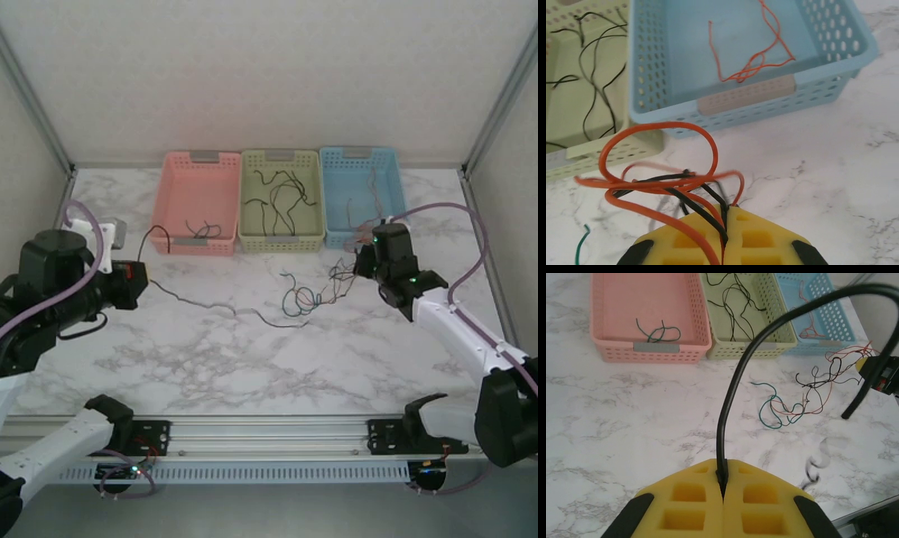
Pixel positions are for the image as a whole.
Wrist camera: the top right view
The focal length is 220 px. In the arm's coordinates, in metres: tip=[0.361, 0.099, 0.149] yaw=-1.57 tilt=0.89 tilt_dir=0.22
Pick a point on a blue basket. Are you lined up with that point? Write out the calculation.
Blue basket: at (744, 99)
Where the gripper would land if it went straight down: (759, 223)
Error right in the image ~ 0.003 m
Error up in the image ~ 0.090 m
Image right, in the arm's axes = (cos(yaw), sin(yaw)) = (cos(-1.57), sin(-1.57)) = (0.001, -1.000)
Image up, in the arm's axes = (-sin(yaw), cos(yaw)) = (1.000, 0.001)
Move = error right * image right + error up * image up = 0.003 * (0.001, -1.000) + 0.090 * (1.000, 0.001) = (0.090, -0.003) m
Goal = tip + move = (0.361, 0.099) + (0.090, -0.003) = (0.451, 0.096) m
Distance to move = sqrt(0.090**2 + (-0.003)**2) = 0.090 m
Lined up (within 0.02 m)? 0.090 >= 0.02, so no
